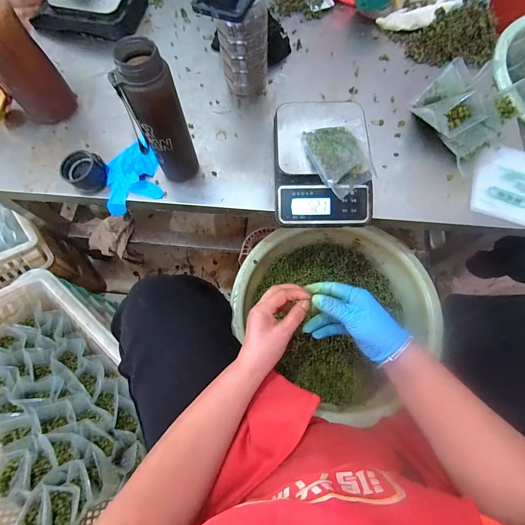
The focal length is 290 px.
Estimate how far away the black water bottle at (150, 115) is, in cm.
41.8
